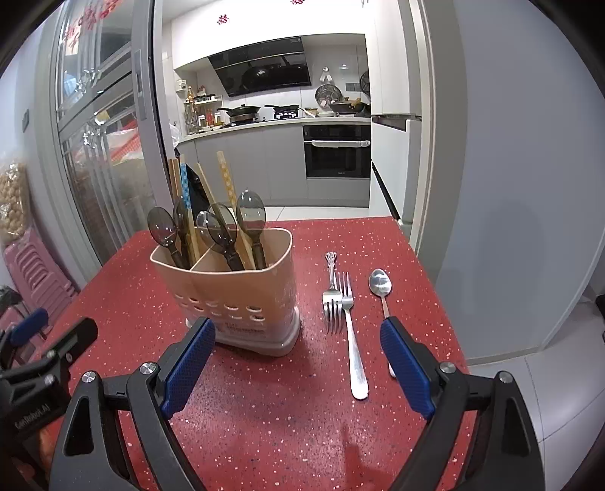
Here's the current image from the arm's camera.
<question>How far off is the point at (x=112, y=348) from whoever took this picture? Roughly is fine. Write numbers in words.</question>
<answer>twenty-six centimetres</answer>
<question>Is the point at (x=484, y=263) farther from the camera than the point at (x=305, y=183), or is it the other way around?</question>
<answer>the point at (x=305, y=183)</answer>
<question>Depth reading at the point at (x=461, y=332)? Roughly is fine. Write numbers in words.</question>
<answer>fifty-five centimetres</answer>
